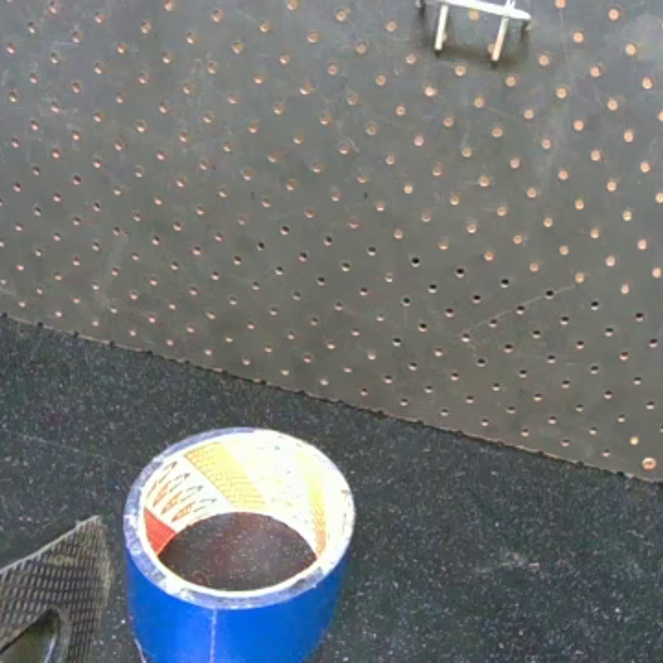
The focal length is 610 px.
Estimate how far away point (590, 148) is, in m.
0.299
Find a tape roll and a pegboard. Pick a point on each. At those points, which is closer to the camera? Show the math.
Tape roll: pixel (238, 470), depth ≈ 27.4 cm
Pegboard: pixel (603, 249), depth ≈ 31.8 cm
Comparison: 27.4 < 31.8
Closer: tape roll
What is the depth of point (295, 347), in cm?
37.3
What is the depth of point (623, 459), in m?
0.367
